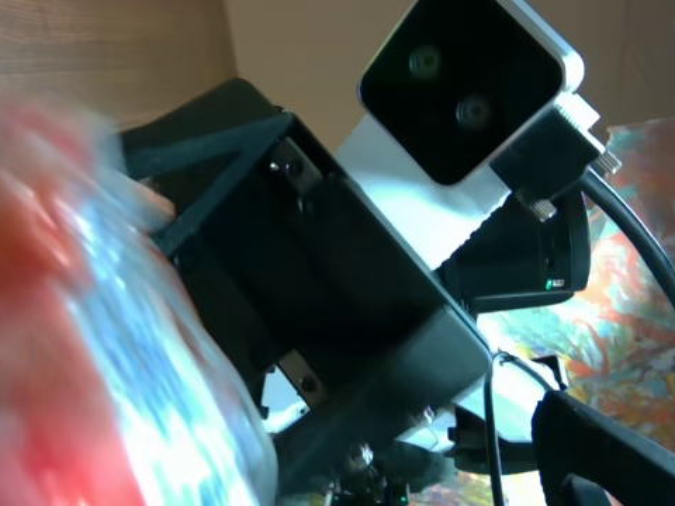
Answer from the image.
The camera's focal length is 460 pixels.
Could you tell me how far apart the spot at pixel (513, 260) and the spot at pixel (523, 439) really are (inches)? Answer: 10.5 inches
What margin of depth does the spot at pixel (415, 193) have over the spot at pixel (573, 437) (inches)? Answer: 2.5 inches
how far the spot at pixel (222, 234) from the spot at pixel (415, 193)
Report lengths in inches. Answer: 2.5 inches
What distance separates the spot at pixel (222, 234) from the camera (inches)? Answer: 5.8 inches
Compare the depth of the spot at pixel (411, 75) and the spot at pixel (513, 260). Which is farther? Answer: The spot at pixel (513, 260)
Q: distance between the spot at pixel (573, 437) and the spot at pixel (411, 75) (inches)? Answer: 3.7 inches
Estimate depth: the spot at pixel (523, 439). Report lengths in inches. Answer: 15.5 inches
